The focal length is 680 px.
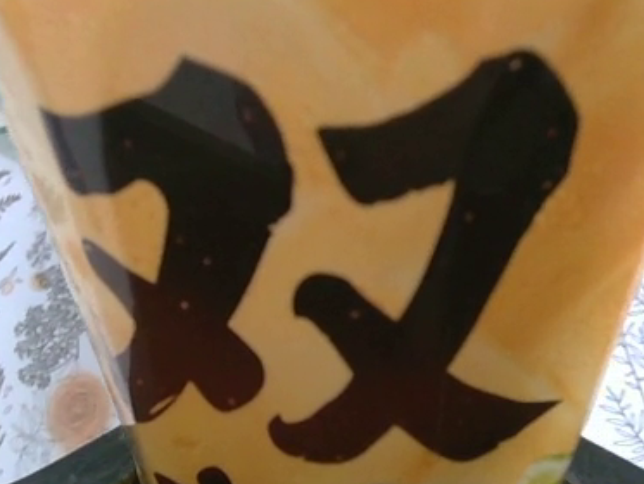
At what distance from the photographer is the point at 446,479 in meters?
0.064

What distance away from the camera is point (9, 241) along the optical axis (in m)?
0.414

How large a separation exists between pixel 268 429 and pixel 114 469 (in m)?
0.035

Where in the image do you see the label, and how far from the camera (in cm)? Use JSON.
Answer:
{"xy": [368, 275], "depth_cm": 5.2}

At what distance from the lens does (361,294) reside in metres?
0.053

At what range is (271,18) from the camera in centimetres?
4.5

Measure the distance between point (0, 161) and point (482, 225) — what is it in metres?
0.440

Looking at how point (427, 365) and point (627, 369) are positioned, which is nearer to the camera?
point (427, 365)

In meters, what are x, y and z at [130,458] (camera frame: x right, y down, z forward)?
(-0.025, 0.029, 0.088)

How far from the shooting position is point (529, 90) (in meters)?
0.046

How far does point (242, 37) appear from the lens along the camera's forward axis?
45mm

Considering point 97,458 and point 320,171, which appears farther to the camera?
point 97,458

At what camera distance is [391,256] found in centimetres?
5.1

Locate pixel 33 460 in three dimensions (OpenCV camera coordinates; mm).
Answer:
(-160, 121, 370)

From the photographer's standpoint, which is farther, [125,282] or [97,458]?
[97,458]

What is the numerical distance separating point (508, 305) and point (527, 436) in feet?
0.055

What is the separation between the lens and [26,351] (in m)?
0.390
